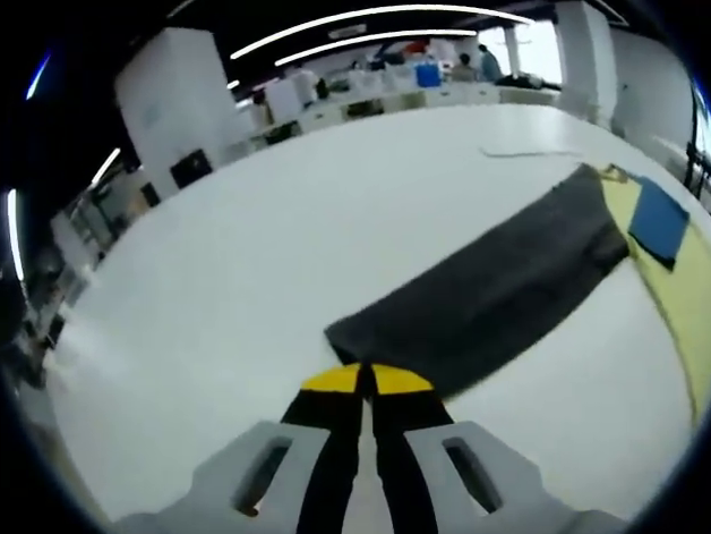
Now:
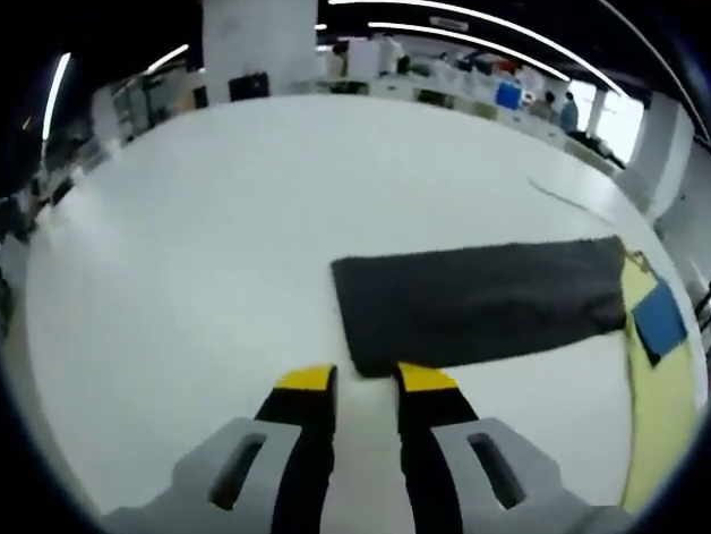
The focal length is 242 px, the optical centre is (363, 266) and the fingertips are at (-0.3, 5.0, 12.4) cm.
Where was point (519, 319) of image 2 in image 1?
[526, 303]
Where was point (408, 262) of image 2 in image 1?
[391, 302]
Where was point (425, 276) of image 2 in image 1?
[415, 308]
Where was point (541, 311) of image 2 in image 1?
[542, 286]
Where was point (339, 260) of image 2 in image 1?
[331, 325]
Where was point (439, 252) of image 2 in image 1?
[418, 277]
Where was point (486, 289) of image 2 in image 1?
[481, 292]
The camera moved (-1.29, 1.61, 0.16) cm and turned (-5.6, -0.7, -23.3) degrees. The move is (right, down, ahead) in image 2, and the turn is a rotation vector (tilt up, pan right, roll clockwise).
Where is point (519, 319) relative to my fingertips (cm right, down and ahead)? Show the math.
In image 1: (526, 303)
Lens distortion: too large to triangulate
Estimated depth ≈ 15.0 cm
Right of the camera ≈ 11.6 cm
Down from the camera ≈ 3.9 cm
Offset = (right, down, depth) − fingertips = (11.6, 3.9, 15.0) − (-0.3, 5.0, 12.4) = (11.9, -1.1, 2.6) cm
Is that point where the fingertips would close? no
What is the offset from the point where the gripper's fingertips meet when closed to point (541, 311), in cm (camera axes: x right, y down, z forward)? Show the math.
In image 1: (542, 286)
Lens distortion: too large to triangulate
Estimated depth ≈ 15.1 cm
Right of the camera ≈ 14.1 cm
Down from the camera ≈ 3.5 cm
Offset = (right, down, depth) − fingertips = (14.1, 3.5, 15.1) − (-0.3, 5.0, 12.4) = (14.4, -1.5, 2.7) cm
Is that point where the fingertips would close? no
